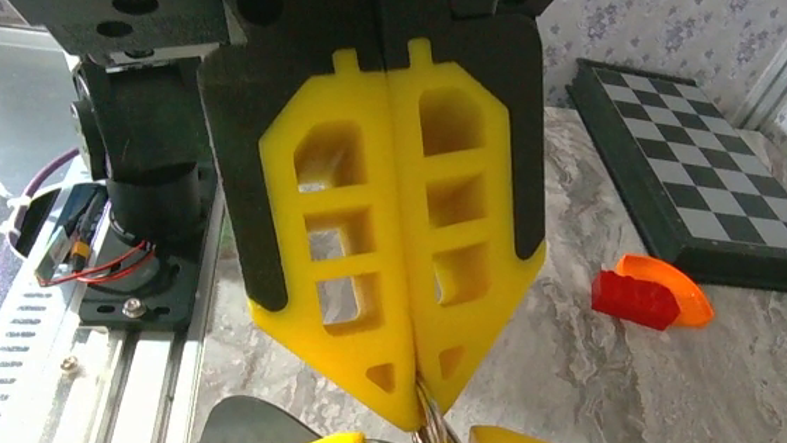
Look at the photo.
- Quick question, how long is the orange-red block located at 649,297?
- 10.5 cm
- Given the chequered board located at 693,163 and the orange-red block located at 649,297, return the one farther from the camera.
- the chequered board
